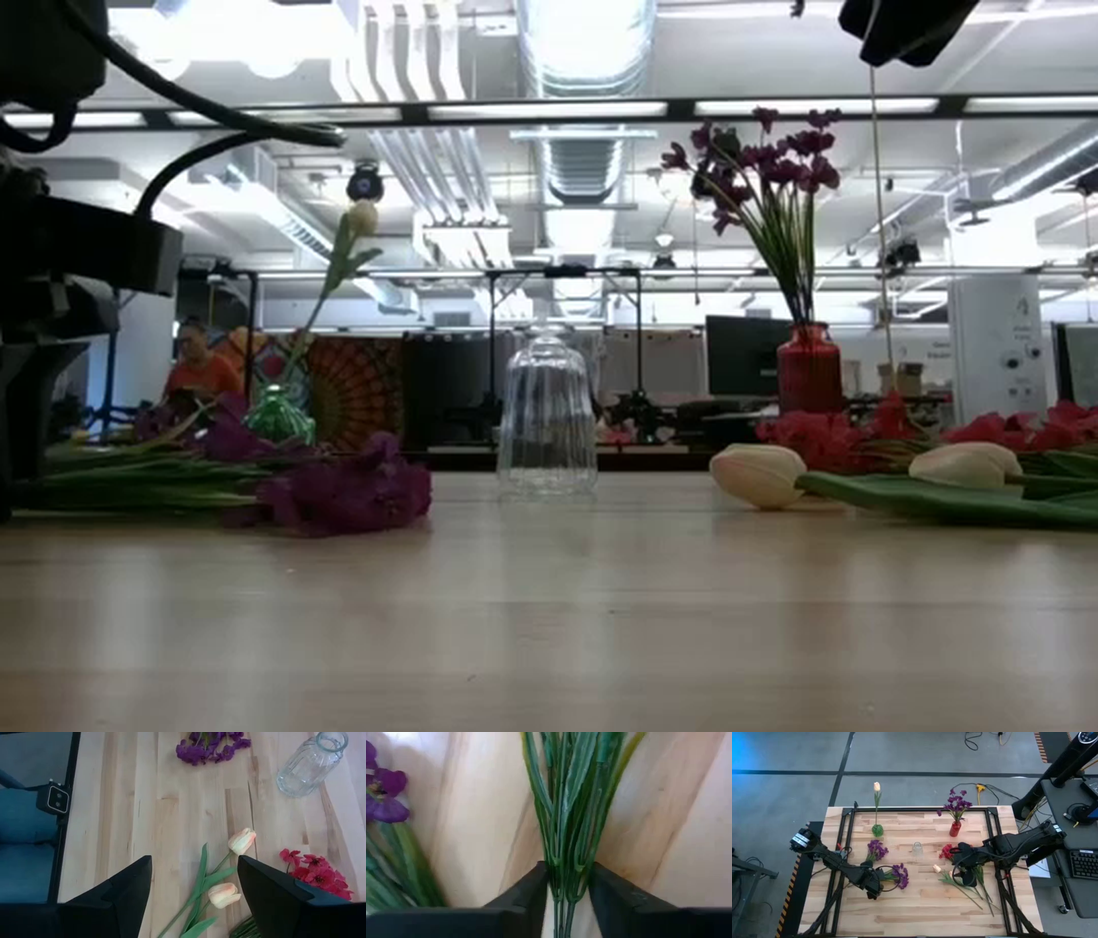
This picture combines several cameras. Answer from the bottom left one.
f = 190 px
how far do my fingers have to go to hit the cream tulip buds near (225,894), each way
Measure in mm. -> It needs 54 mm right, 128 mm down and 133 mm forward.
